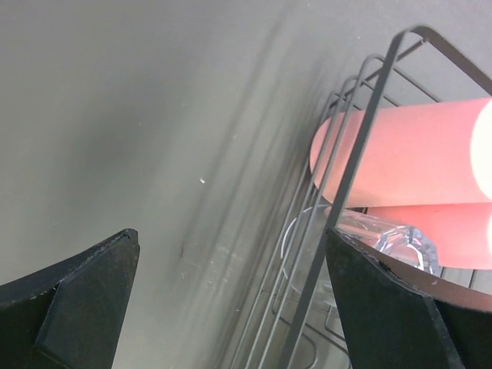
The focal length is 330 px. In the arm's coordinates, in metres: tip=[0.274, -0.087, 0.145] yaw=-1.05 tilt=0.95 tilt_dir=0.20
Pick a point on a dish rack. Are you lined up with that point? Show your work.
Dish rack: pixel (264, 366)
Going straight down, the gripper lands at: (168, 220)
Error right in the picture: about 0.089 m
Error up in the picture: about -0.138 m
Picture right, in the arm's axes = (cos(yaw), sin(yaw)) = (cos(-1.05), sin(-1.05)) = (0.498, -0.867)
Picture up, in the arm's axes = (-sin(yaw), cos(yaw)) = (0.867, 0.498)
Move = error right * picture right + error up * picture up = 0.089 * (0.498, -0.867) + (-0.138) * (0.867, 0.498) = (-0.075, -0.146) m
Target = tip + move = (0.274, -0.087) + (-0.075, -0.146) = (0.199, -0.233) m
Distance to move = sqrt((-0.075)^2 + (-0.146)^2) = 0.164 m
Lined up (within 0.02 m)? 0.164 >= 0.02, so no
